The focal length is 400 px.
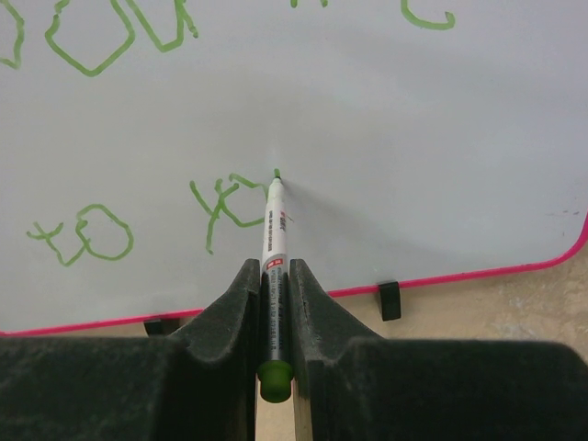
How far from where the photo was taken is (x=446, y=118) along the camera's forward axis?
0.660 ft

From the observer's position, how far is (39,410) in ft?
0.096

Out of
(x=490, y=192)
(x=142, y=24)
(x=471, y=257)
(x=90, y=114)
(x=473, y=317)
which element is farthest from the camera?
(x=473, y=317)

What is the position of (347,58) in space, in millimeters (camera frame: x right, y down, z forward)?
(24, -74, 184)

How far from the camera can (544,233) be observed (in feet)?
0.802

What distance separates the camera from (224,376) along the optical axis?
0.049 meters

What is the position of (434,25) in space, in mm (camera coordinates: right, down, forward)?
(61, -86, 177)

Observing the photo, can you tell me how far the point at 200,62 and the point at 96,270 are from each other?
0.151 meters

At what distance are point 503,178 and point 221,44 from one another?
0.533ft

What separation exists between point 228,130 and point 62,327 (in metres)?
0.196

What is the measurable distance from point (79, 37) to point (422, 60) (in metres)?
0.156

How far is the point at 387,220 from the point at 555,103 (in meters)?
0.100

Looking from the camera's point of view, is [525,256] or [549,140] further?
[525,256]

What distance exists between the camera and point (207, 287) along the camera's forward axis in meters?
0.262

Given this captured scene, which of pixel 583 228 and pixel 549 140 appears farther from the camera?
pixel 583 228

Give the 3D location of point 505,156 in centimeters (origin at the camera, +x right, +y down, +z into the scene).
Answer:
(11.2, -3.4, 21.4)

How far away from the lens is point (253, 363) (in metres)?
0.089

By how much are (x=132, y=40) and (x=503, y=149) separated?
19.0 cm

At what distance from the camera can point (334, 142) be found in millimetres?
207

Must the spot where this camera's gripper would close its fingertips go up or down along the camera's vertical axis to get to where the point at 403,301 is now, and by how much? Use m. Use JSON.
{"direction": "down", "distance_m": 0.042}

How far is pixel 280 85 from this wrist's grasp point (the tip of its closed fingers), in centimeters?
9.1

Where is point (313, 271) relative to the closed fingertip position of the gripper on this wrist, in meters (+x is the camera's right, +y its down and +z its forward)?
(0.019, 0.015, 0.107)

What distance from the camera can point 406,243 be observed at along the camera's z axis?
245 mm

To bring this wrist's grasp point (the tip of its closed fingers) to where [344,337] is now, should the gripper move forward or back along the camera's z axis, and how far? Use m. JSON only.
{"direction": "back", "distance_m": 0.071}

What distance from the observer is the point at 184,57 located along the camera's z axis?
0.597 ft

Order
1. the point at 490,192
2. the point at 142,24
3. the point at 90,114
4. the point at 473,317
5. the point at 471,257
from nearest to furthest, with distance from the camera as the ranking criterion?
the point at 142,24
the point at 90,114
the point at 490,192
the point at 471,257
the point at 473,317

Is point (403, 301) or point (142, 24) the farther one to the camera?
point (403, 301)
